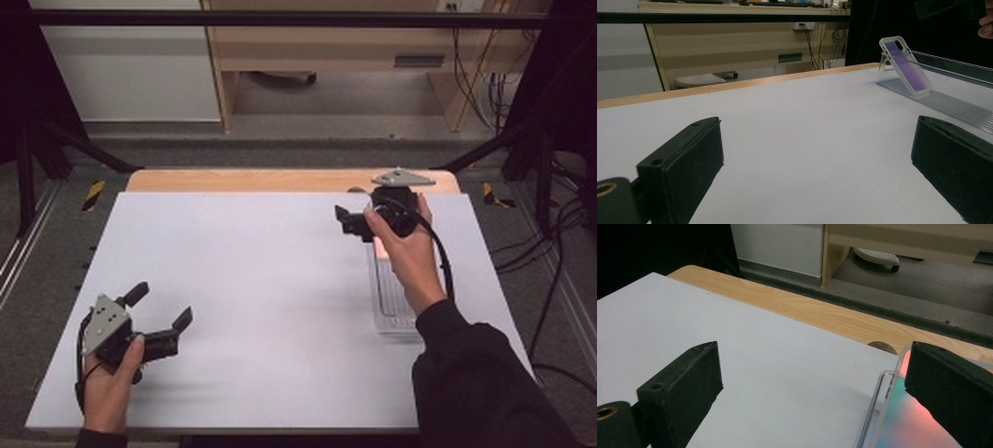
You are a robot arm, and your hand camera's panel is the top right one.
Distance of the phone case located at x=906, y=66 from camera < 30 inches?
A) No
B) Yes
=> B)
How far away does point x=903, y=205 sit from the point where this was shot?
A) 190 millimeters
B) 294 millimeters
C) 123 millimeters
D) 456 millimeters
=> A)
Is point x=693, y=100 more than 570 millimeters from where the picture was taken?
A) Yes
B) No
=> B)
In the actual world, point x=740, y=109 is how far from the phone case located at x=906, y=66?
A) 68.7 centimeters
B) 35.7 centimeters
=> B)
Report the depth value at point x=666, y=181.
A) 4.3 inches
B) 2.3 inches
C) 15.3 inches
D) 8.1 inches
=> B)
